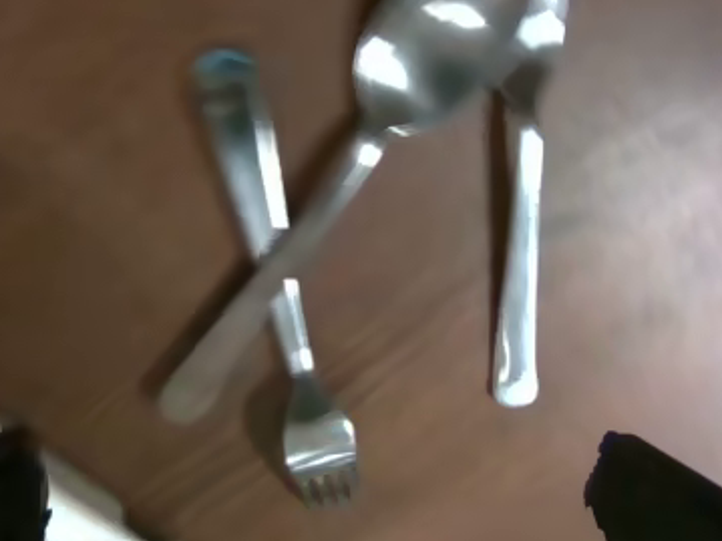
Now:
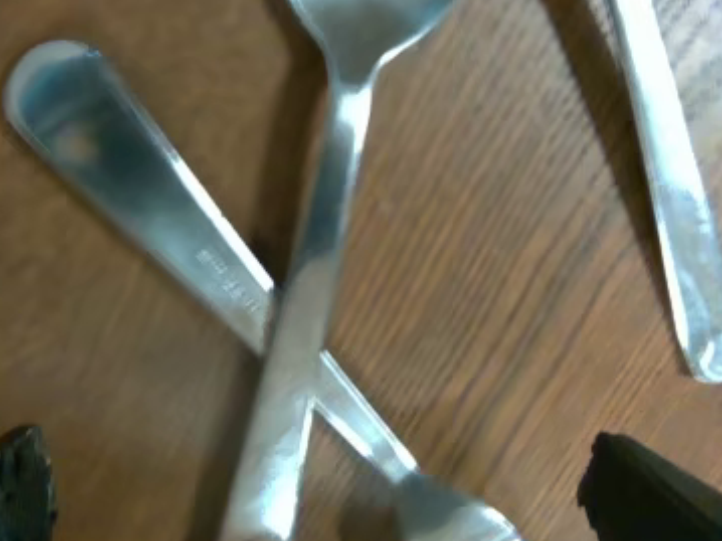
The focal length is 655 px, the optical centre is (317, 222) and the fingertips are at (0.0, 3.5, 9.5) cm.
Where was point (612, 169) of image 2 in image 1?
[489, 252]
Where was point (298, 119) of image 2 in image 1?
[335, 140]
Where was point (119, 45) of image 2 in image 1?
[263, 66]
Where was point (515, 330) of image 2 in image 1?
[399, 323]
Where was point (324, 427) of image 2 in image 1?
[269, 328]
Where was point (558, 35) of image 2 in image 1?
[488, 163]
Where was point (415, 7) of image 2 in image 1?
[422, 114]
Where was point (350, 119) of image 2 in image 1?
[363, 154]
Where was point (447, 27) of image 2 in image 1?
[434, 133]
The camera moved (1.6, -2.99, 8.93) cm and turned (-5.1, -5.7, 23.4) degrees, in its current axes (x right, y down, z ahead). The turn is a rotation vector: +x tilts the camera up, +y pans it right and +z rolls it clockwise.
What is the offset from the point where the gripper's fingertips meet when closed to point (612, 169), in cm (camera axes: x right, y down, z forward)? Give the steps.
Same point in image 1: (489, 252)
Lens distortion: small
With the camera's turn undone = (489, 252) rotated by (5.1, 5.7, -23.4) degrees = (546, 108)
Shift in x = 546 − 612 = -66 px
Pixels from centre = 546 − 317 = 229 px
Depth = (focal length × move right − pixels from centre × move ahead) / shift = (655 × 1.6 − 229 × 8.93) / (-66) = (1048 − 2044.97) / (-66) = -996.97 / (-66) = 15.1 cm
Right of the camera = (x − centre x) × depth / focal length = (612 − 317) × 15.1 / 655 = 6.8 cm
Down from the camera = (y − centre y) × depth / focal length = (169 − 222) × 15.1 / 655 = -1.2 cm
Offset = (right, down, depth) − fingertips = (6.8, -1.2, 15.1) − (0.0, 3.5, 9.5) = (6.8, -4.7, 5.6) cm
Is that point where the fingertips would close? no
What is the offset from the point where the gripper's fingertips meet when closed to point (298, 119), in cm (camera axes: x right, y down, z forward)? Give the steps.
Same point in image 1: (335, 140)
Lens distortion: small
With the camera's turn undone = (335, 140) rotated by (5.1, 5.7, -23.4) degrees = (353, 67)
Shift in x = 353 − 298 = 55 px
Pixels from centre = 353 − 317 = 36 px
Depth = (focal length × move right − pixels from centre × move ahead) / shift = (655 × 1.6 − 36 × 8.93) / 55 = (1048 − 321.48) / 55 = 726.52 / 55 = 13.2 cm
Right of the camera = (x − centre x) × depth / focal length = (298 − 317) × 13.2 / 655 = -0.4 cm
Down from the camera = (y − centre y) × depth / focal length = (119 − 222) × 13.2 / 655 = -2.1 cm
Offset = (right, down, depth) − fingertips = (-0.4, -2.1, 13.2) − (0.0, 3.5, 9.5) = (-0.4, -5.6, 3.7) cm
Is that point where the fingertips would close? no
